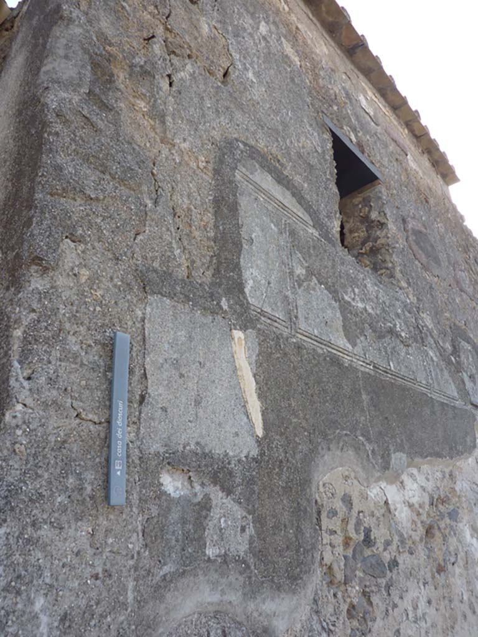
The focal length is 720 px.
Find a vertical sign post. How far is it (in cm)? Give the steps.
Pixel: (117, 422)
Endpoints: (116, 505), (121, 332)
Size in the image = √((121 − 116)² + (505 − 332)²) = 173 px
Actual size ≈ 65.0 cm
Depth = focal length × actual size ÷ size in the image = 720 × 65.0 ÷ 173 = 270.5 cm
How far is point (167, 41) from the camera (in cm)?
376.0
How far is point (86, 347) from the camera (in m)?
2.711
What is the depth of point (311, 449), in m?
3.553
